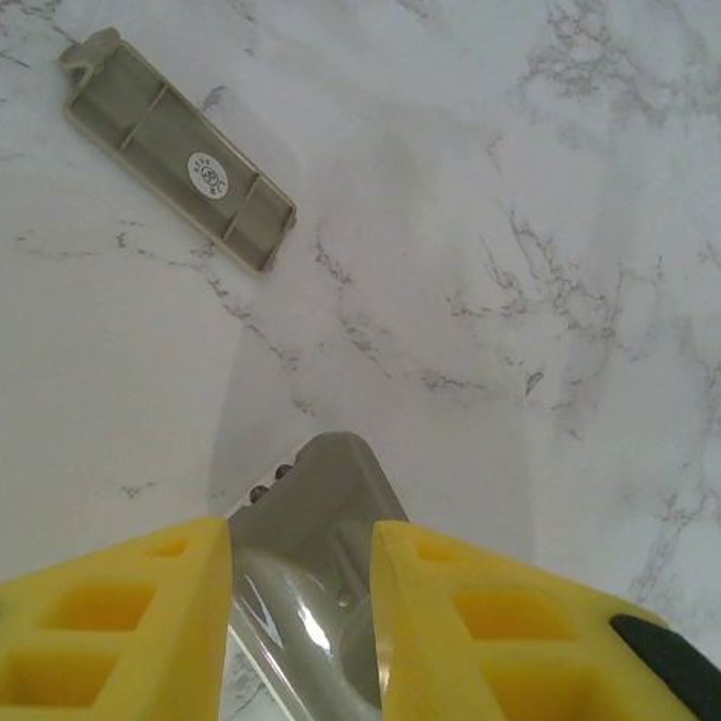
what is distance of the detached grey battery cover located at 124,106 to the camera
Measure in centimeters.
The camera is 12.6 cm from the detached grey battery cover located at 124,106.
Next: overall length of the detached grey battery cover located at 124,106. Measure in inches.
2.4 in.
